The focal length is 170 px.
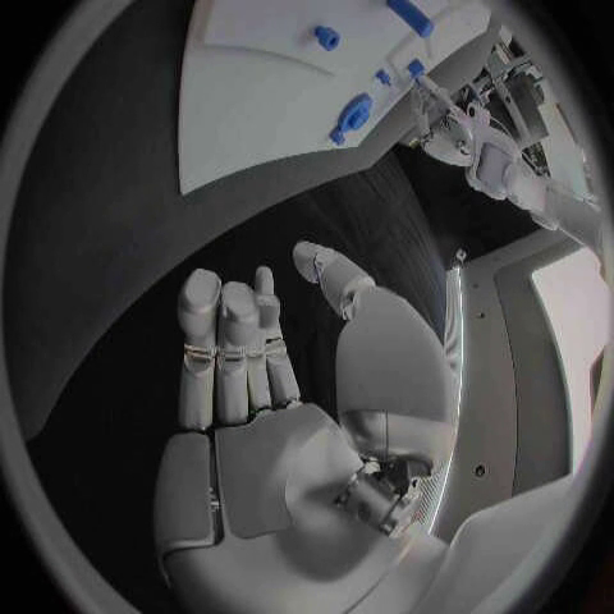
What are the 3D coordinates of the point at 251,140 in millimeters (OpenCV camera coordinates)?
(-54, -135, 139)

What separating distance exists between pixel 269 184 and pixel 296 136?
98 millimetres

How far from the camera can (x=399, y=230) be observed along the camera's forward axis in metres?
1.523

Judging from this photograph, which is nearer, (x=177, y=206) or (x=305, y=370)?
(x=177, y=206)

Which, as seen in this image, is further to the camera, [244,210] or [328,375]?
[328,375]

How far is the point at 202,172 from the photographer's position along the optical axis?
0.418 ft

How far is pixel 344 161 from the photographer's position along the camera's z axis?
416 mm

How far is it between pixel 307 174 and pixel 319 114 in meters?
0.178

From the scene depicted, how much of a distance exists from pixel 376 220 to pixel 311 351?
1126mm

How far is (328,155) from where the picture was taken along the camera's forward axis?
0.320m

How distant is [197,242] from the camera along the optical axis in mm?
228

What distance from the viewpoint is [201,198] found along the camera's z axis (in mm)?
168

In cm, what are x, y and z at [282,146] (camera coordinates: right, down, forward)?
(-2.8, -16.2, 18.2)

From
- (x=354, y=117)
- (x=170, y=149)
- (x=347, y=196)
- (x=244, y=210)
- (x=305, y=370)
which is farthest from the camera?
(x=347, y=196)

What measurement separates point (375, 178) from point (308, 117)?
5.727ft

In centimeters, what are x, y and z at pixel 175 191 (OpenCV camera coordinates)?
(-12.6, -9.0, 12.7)

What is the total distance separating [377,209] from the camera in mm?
1363

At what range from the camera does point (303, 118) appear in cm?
15.7

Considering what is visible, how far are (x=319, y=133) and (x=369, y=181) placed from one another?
153.9 centimetres

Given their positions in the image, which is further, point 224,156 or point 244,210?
point 244,210

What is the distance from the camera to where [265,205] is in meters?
0.310

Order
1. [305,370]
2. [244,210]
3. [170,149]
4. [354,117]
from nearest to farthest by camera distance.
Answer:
[170,149] → [354,117] → [244,210] → [305,370]

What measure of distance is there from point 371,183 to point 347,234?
77.7 cm
